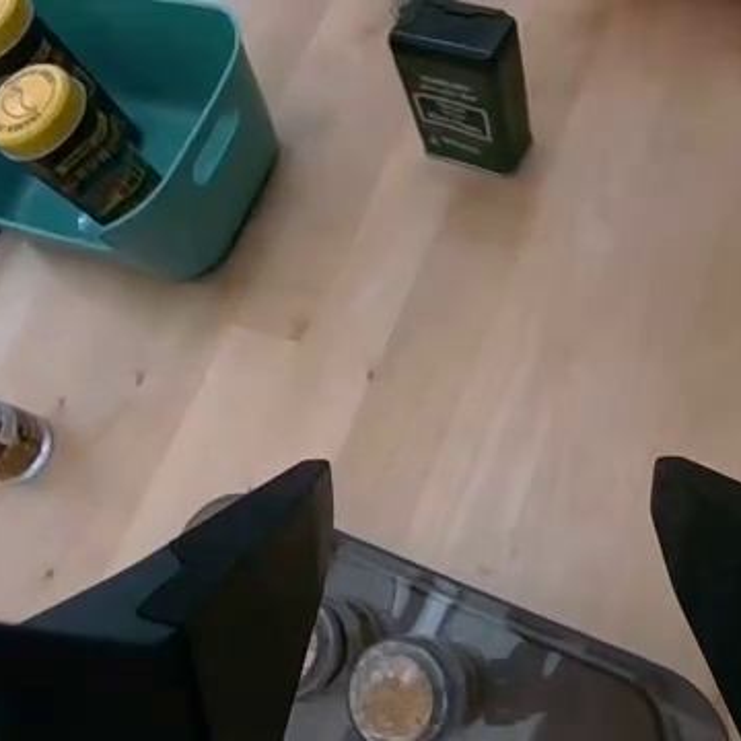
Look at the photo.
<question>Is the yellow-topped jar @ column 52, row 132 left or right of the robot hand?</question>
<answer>Left</answer>
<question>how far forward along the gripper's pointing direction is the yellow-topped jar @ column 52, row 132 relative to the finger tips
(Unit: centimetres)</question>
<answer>~23.7 centimetres</answer>
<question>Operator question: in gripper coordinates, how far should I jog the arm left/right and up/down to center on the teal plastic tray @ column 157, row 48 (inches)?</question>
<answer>Left by 6.7 inches; up by 4.2 inches</answer>
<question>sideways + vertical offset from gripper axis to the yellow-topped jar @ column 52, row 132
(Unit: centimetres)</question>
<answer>Left by 18.6 centimetres; up by 5.7 centimetres</answer>
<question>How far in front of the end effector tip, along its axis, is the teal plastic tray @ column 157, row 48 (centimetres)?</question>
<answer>~34.7 centimetres</answer>
